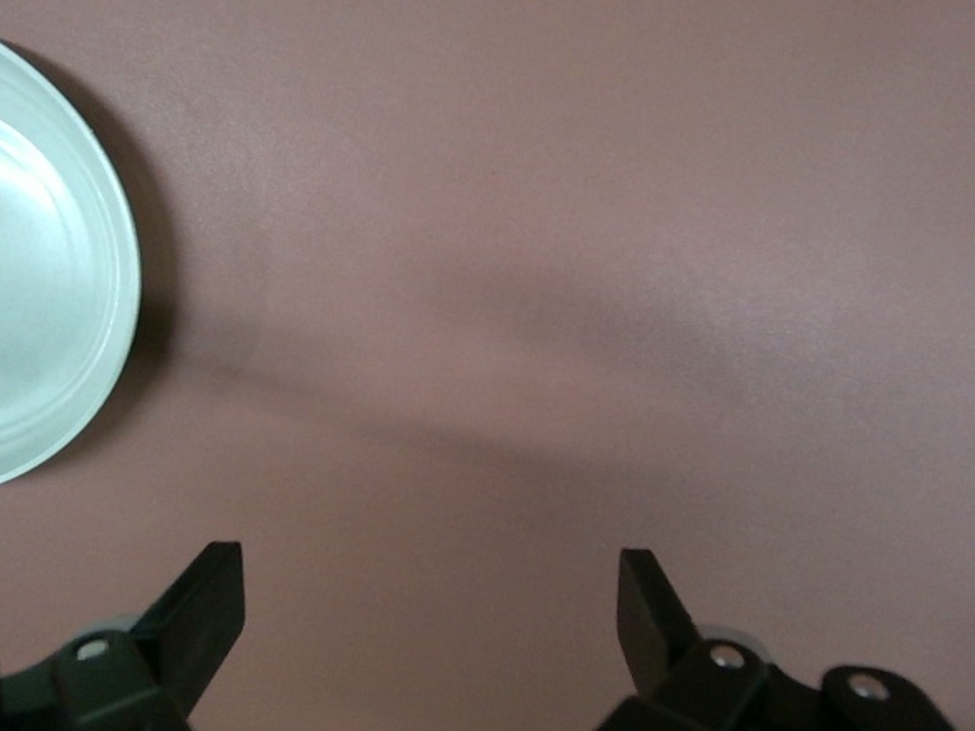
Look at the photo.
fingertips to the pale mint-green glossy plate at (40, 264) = 23.0 centimetres
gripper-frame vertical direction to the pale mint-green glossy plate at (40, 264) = up
